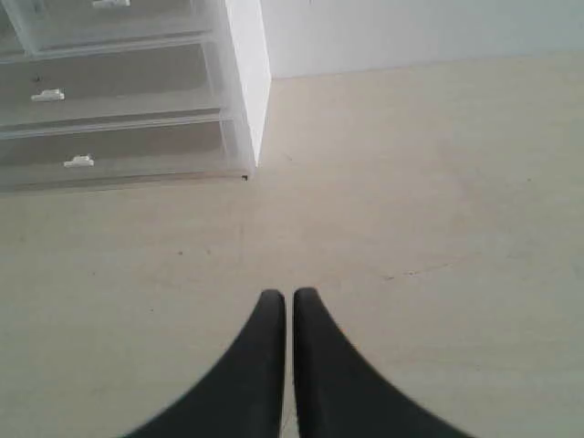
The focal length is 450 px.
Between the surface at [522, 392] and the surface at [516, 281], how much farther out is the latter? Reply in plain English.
Along the depth axis, the surface at [516, 281] lies beyond the surface at [522, 392] by 6 cm.

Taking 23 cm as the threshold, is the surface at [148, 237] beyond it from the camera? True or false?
True.

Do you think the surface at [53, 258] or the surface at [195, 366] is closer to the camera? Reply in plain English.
Comparing the surface at [53, 258] with the surface at [195, 366], the nearer to the camera is the surface at [195, 366].

